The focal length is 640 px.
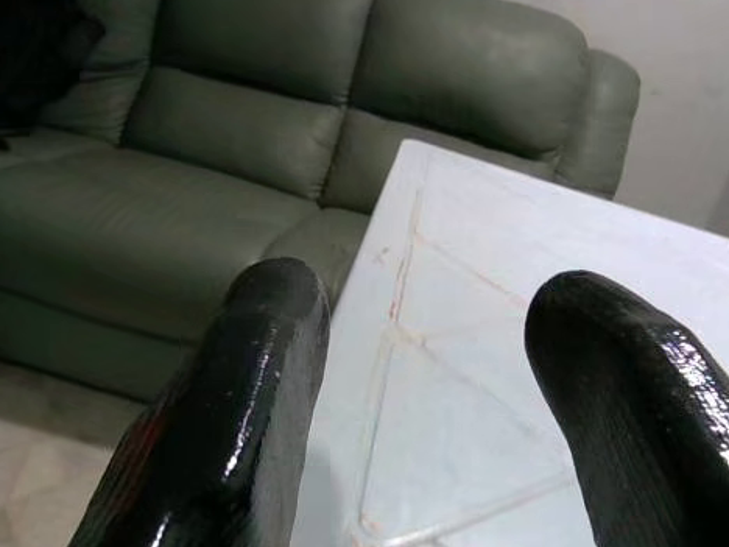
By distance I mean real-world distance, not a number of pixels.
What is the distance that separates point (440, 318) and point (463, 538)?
161 millimetres

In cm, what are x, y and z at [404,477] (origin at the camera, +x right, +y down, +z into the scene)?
(1.6, 8.1, 25.3)

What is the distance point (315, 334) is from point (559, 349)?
36 mm

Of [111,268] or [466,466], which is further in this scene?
[111,268]

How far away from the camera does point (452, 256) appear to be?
47.3 cm

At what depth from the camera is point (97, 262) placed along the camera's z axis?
93.3 centimetres

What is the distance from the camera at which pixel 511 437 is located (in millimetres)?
293

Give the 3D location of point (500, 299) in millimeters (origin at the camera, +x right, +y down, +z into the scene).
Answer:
(92, 18, 425)

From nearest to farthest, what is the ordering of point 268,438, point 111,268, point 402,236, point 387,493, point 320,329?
1. point 268,438
2. point 320,329
3. point 387,493
4. point 402,236
5. point 111,268

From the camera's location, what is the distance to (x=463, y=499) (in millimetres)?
250

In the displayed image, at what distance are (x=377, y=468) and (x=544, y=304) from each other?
0.17 m

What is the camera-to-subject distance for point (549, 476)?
0.28 m

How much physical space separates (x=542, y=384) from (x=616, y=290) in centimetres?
2.1

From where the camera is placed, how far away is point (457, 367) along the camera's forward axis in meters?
0.34

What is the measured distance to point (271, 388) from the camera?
66mm

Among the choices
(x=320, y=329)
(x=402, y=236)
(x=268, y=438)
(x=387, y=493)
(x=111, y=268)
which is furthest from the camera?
(x=111, y=268)

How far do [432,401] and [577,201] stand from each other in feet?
1.61

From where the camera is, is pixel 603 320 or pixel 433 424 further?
pixel 433 424

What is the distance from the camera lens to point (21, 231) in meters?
0.94

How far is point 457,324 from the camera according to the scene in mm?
377

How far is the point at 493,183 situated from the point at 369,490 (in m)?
0.51

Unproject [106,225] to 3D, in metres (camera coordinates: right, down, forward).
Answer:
(-0.382, -0.072, 0.944)

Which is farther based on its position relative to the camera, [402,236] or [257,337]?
[402,236]
